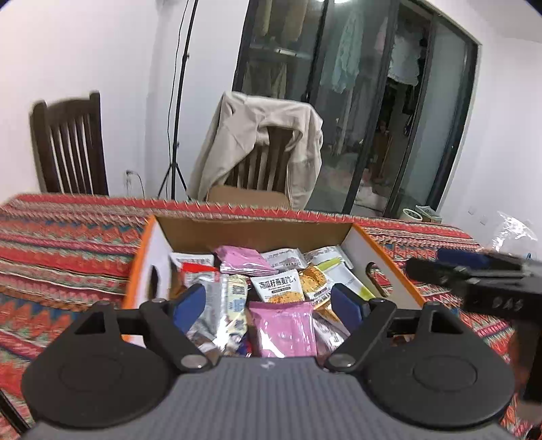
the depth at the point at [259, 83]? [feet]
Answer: 6.0
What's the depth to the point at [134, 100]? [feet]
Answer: 4.0
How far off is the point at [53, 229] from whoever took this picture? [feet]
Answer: 1.1
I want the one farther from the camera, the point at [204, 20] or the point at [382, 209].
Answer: point at [382, 209]
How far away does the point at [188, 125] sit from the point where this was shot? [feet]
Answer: 5.0
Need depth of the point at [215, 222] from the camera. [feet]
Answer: 1.2
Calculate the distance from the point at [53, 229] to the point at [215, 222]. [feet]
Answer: 1.1
